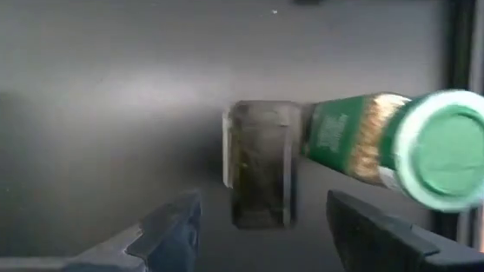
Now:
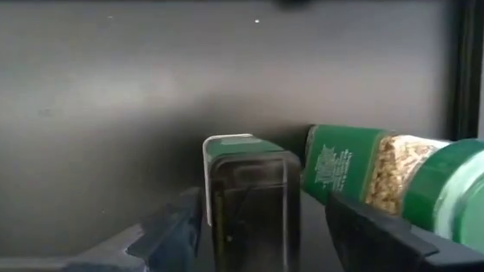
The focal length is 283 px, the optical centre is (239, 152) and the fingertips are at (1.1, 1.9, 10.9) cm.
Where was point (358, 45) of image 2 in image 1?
[361, 37]
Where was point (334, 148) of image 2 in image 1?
[334, 115]
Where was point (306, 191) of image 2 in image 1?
[308, 157]
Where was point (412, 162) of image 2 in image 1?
[390, 112]
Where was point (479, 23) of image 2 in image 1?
[470, 20]
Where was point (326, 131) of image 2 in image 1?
[327, 105]
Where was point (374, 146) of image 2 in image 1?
[363, 106]
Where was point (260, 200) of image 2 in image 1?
[268, 139]
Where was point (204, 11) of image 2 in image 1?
[230, 5]
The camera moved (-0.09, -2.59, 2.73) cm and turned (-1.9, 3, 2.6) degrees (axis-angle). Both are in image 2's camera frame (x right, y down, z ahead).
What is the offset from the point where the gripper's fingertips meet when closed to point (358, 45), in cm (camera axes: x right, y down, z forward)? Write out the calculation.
Same point in image 1: (361, 37)
Lens distortion: small
Corrected for the turn = (361, 37) rotated by (1.9, -3, -2.6) degrees = (340, 23)
Disparity in y = 23 - 45 = -22 px
Pixels from centre = 23 - 152 = -129 px
Depth = (focal length × move down - pixels from centre × move ahead) / disparity = (283 × (-2.59) - (-129) × 2.73) / (-22) = (-732.97 - (-352.17)) / (-22) = -380.8 / (-22) = 17.3 cm
Right of the camera = (x - centre x) × depth / focal length = (358 - 239) × 17.3 / 283 = 7.3 cm
Down from the camera = (y - centre y) × depth / focal length = (45 - 152) × 17.3 / 283 = -6.5 cm
From the fingertips = (right, down, depth) - fingertips = (7.3, -6.5, 17.3) - (1.1, 1.9, 10.9) = (6.2, -8.4, 6.4) cm
Between the fingers? no
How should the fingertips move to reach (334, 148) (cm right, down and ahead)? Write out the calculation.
Same point in image 1: (334, 115)
Lens distortion: small
Corrected for the turn = (334, 115) rotated by (1.9, -3, -2.6) degrees = (316, 102)
Disparity in y = 102 - 148 = -46 px
Pixels from centre = 102 - 152 = -50 px
Depth = (focal length × move down - pixels from centre × move ahead) / disparity = (283 × (-2.59) - (-50) × 2.73) / (-46) = (-732.97 - (-136.5)) / (-46) = -596.47 / (-46) = 13.0 cm
Right of the camera = (x - centre x) × depth / focal length = (334 - 239) × 13.0 / 283 = 4.4 cm
Down from the camera = (y - centre y) × depth / focal length = (148 - 152) × 13.0 / 283 = -0.2 cm
From the fingertips = (right, down, depth) - fingertips = (4.4, -0.2, 13.0) - (1.1, 1.9, 10.9) = (3.3, -2.1, 2.1) cm
Between the fingers? no
